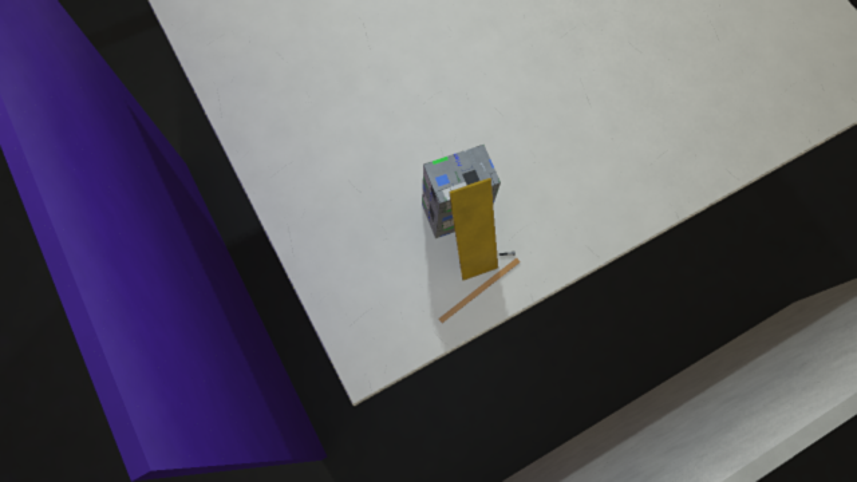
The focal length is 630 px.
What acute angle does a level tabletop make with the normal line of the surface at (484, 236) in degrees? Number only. 27
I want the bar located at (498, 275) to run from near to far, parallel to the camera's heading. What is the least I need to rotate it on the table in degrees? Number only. 47
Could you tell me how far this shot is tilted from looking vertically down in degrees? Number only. 18
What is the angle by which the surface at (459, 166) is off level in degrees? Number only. 0
